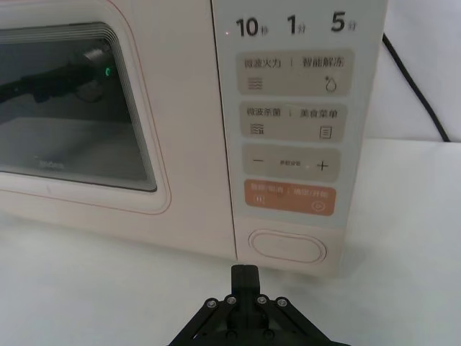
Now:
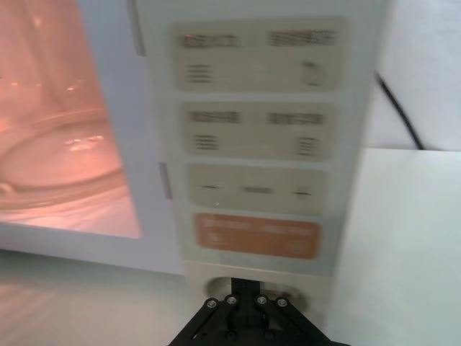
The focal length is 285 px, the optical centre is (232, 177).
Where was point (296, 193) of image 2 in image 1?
[318, 165]
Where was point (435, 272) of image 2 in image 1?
[440, 244]
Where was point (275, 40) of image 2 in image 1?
[305, 62]
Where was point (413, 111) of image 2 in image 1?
[438, 105]
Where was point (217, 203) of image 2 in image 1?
[262, 172]
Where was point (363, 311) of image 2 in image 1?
[374, 270]
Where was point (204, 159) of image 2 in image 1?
[255, 141]
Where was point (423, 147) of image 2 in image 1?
[448, 139]
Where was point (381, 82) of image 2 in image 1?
[407, 78]
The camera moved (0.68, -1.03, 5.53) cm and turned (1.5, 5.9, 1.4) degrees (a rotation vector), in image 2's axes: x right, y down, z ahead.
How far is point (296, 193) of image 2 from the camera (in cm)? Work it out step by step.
In image 1: (318, 165)
Lens distortion: small
With the camera's turn undone = (318, 165) rotated by (-1.5, -5.9, -1.4) degrees = (287, 171)
Parallax in y = 171 - 193 = -22 px
Pixels from centre = 171 - 177 = -6 px
Depth = (focal length * move down - pixels from centre * move ahead) / parallax = (285 * (-1.03) - (-6) * 5.53) / (-22) = (-293.55 - (-33.18)) / (-22) = -260.37 / (-22) = 11.8 cm
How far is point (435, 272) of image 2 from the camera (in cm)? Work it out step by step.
In image 1: (440, 244)
Lens distortion: small
With the camera's turn undone = (440, 244) rotated by (-1.5, -5.9, -1.4) degrees = (401, 243)
Parallax in x = 401 - 435 = -34 px
Pixels from centre = 401 - 232 = 169 px
Depth = (focal length * move right - pixels from centre * move ahead) / parallax = (285 * 0.68 - 169 * 5.53) / (-34) = (193.8 - 934.57) / (-34) = -740.77 / (-34) = 21.8 cm
